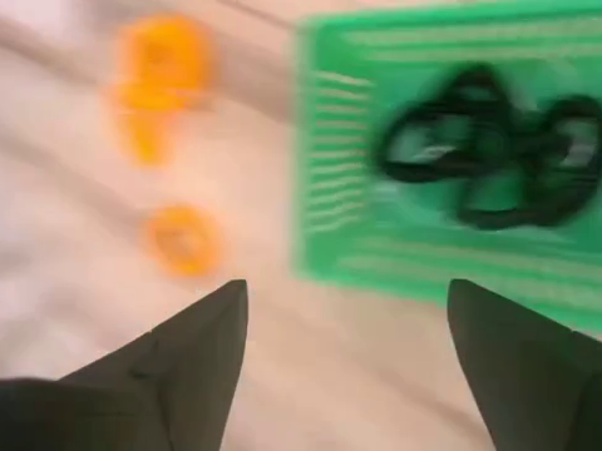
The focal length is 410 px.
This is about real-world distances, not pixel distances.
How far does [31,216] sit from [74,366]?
0.150 metres

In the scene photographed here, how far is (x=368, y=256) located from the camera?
0.667 feet

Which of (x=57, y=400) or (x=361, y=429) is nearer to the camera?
(x=57, y=400)

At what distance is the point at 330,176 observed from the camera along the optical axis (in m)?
0.199

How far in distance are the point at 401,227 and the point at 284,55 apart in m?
0.121

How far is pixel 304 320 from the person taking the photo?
270mm

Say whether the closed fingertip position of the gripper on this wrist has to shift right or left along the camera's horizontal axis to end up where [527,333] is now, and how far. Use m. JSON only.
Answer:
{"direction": "right", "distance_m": 0.029}

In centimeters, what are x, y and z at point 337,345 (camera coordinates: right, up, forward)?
(2.4, -7.8, 26.3)

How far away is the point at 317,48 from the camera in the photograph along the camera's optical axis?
0.172 m

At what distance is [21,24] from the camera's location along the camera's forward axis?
12.92 inches

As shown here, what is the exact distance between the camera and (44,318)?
0.404 m

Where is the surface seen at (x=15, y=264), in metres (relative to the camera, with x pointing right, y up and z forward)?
(-0.283, -0.039, 0.406)

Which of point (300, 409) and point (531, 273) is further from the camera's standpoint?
point (300, 409)

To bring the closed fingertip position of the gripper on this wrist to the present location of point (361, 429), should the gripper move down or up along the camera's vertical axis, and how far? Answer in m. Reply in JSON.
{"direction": "down", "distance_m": 0.117}

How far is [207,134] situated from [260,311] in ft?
0.413

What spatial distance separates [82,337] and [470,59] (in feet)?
1.282

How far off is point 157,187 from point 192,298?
8.8cm

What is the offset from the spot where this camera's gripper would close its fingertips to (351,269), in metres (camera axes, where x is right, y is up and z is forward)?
(0.011, -0.001, 0.081)

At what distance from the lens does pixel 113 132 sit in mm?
309

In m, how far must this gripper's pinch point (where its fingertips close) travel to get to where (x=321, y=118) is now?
0.102

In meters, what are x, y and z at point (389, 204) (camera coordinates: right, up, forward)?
(0.049, 0.011, 0.226)

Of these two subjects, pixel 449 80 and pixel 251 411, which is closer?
pixel 449 80

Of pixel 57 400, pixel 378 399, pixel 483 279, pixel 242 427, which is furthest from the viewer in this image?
pixel 242 427

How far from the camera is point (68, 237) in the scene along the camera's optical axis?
36.0 centimetres

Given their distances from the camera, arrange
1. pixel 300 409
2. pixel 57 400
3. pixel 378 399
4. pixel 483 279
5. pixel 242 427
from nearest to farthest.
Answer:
pixel 57 400 → pixel 483 279 → pixel 378 399 → pixel 300 409 → pixel 242 427

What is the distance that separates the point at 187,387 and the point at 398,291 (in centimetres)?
12.5

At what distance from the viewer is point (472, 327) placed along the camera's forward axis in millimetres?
91
